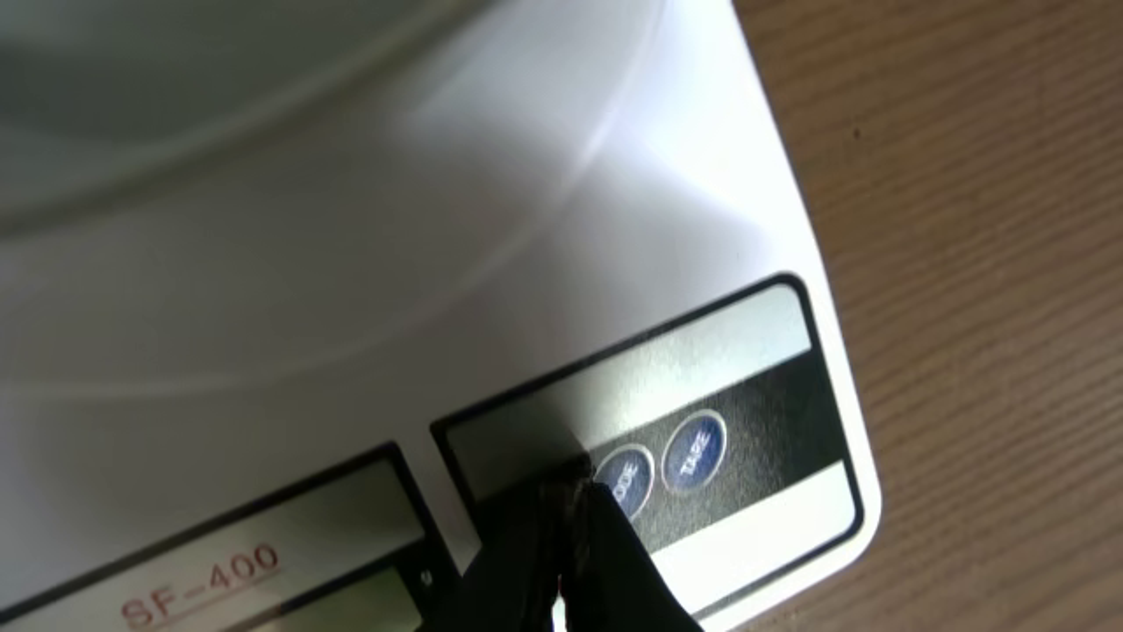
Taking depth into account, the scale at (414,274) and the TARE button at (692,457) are 0.057 m apart.
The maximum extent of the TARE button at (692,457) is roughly 0.016 m.
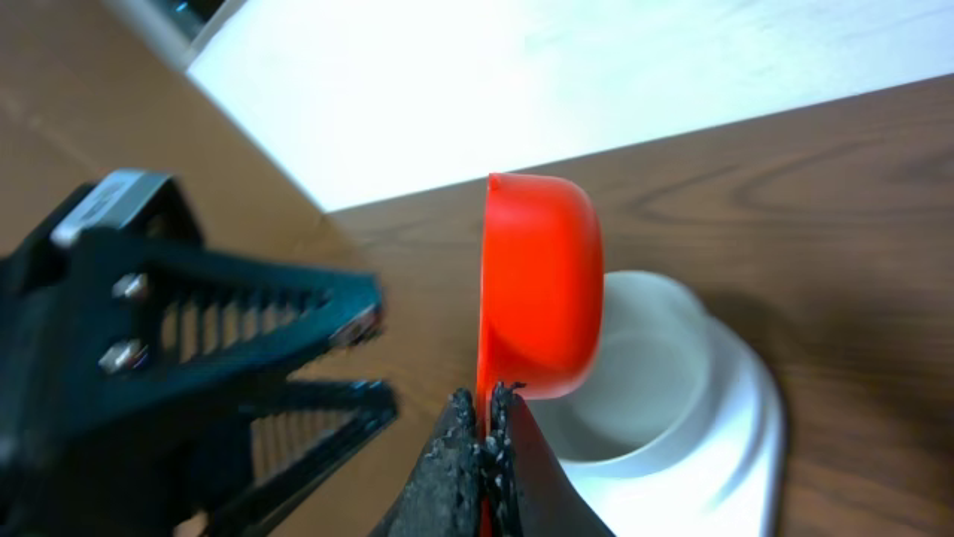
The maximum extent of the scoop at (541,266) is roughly 0.052 m.
